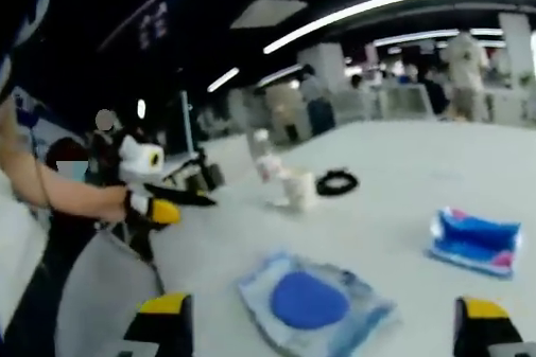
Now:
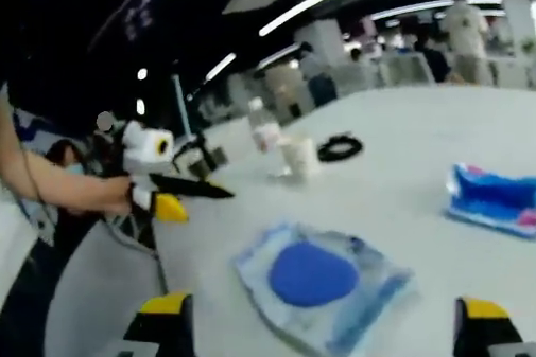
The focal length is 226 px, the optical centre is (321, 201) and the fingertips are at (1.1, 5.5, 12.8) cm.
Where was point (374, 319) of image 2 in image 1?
[362, 341]
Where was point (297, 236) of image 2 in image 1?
[295, 266]
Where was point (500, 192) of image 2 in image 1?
[479, 236]
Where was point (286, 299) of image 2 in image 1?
[286, 321]
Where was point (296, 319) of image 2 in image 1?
[295, 339]
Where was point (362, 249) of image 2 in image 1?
[353, 282]
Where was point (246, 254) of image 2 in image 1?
[249, 278]
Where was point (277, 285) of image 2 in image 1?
[278, 309]
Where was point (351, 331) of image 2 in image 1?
[343, 349]
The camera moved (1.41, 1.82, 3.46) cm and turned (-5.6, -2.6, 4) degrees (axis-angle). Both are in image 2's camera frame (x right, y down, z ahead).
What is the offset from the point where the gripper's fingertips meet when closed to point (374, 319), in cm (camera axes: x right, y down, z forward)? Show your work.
In image 1: (362, 341)
Lens distortion: too large to triangulate
Depth ≈ 14.5 cm
Right of the camera ≈ 3.8 cm
Down from the camera ≈ 8.7 cm
Offset = (right, down, depth) − fingertips = (3.8, 8.7, 14.5) − (1.1, 5.5, 12.8) = (2.7, 3.2, 1.7) cm
Would the fingertips close on that exact spot? no
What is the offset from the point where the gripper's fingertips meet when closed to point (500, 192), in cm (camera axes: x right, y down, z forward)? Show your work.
In image 1: (479, 236)
Lens distortion: too large to triangulate
Depth ≈ 20.8 cm
Right of the camera ≈ 21.4 cm
Down from the camera ≈ -1.1 cm
Offset = (right, down, depth) − fingertips = (21.4, -1.1, 20.8) − (1.1, 5.5, 12.8) = (20.3, -6.6, 8.0) cm
Would the fingertips close on that exact spot? no
